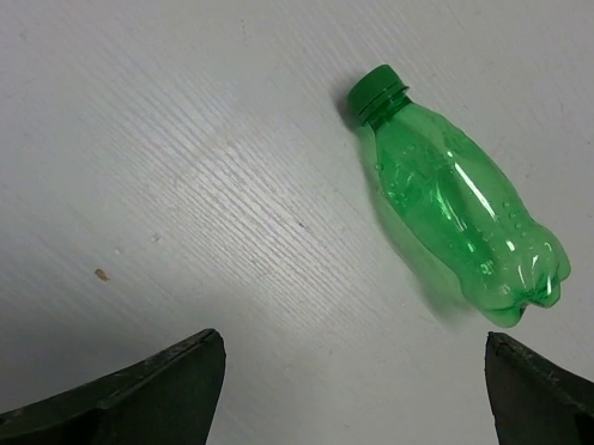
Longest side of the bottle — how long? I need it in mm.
157 mm.
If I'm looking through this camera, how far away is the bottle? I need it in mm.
250 mm.
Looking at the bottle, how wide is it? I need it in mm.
57 mm.
